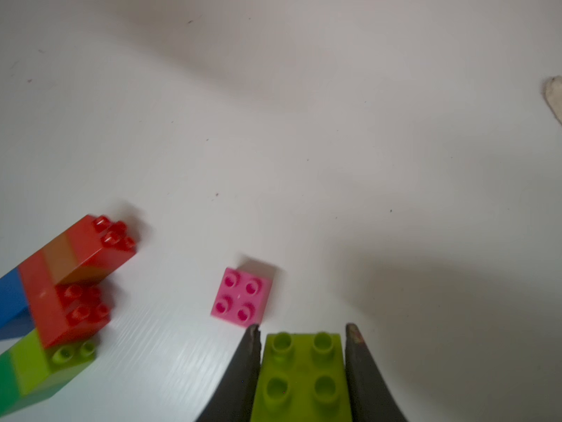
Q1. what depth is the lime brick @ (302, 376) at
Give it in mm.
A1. 72 mm

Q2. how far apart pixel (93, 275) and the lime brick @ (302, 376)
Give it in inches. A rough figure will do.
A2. 8 in

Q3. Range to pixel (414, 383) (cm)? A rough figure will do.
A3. 15 cm

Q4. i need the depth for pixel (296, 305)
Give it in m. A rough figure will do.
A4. 0.18 m

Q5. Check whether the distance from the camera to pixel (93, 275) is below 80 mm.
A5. no

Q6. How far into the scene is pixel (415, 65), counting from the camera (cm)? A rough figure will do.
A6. 22 cm

